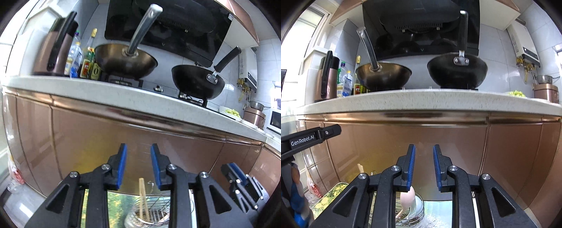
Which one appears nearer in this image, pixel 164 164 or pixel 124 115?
pixel 164 164

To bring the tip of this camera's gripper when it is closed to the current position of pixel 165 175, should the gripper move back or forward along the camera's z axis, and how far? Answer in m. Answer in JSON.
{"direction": "back", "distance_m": 0.060}

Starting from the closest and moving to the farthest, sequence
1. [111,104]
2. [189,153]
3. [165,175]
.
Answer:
[165,175] < [111,104] < [189,153]

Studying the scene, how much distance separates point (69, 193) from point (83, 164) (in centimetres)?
28.0

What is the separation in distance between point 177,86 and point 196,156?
0.40 metres

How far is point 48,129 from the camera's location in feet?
0.80

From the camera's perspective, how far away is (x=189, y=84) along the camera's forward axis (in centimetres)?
46.8

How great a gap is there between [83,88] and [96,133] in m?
0.11

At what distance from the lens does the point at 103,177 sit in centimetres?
6.6

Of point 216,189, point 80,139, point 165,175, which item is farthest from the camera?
point 80,139

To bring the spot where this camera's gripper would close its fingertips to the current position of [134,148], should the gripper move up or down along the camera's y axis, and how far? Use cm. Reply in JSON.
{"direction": "down", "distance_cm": 4.1}

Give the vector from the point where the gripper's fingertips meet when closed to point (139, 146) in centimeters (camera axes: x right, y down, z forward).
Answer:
(0.2, 3.6, 13.5)

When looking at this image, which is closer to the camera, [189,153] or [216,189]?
[216,189]

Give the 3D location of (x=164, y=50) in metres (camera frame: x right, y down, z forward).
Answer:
(0.197, -0.532, 0.703)

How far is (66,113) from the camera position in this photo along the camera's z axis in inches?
9.26

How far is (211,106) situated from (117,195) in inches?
39.55

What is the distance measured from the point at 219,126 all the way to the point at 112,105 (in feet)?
0.99

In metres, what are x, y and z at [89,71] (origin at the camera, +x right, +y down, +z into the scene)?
(-0.312, -0.295, 0.580)

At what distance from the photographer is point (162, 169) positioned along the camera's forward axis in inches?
2.97

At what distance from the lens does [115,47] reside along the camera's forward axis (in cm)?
34.2

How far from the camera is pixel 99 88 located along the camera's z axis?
218 millimetres

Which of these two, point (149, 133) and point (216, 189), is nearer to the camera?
point (216, 189)

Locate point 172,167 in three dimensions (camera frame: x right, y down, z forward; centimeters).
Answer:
(2.6, 3.9, 7.5)

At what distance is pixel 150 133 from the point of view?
25.7 cm

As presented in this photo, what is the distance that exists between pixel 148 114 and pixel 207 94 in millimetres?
414

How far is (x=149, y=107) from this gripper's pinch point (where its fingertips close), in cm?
12.1

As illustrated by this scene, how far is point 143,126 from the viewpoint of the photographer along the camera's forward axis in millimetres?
251
